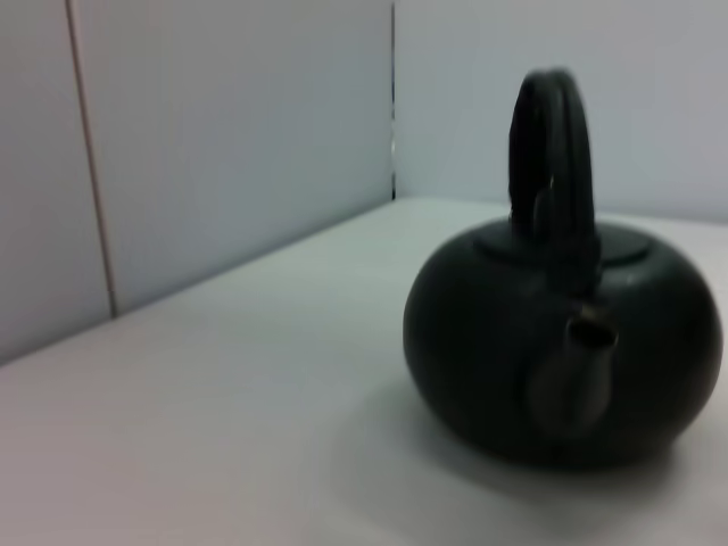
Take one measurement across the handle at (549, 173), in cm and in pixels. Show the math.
Real size: about 8.7 cm
Edge pixels: (538, 71), (562, 291)
Size in pixels = sqrt((562 - 538)^2 + (291 - 71)^2) = 221 px
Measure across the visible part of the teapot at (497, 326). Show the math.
Real size: about 11.5 cm
Edge pixels: (414, 380), (642, 232)
Size in pixels = sqrt((642 - 414)^2 + (380 - 232)^2) = 272 px
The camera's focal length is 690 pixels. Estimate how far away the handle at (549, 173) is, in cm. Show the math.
Depth = focal length * real size / size in pixels = 690 * 8.7 / 221 = 27.2 cm
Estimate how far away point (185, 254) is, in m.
0.521
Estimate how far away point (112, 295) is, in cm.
46.7
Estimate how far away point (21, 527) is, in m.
0.269
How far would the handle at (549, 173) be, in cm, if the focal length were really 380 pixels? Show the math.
Depth = focal length * real size / size in pixels = 380 * 8.7 / 221 = 15.0 cm
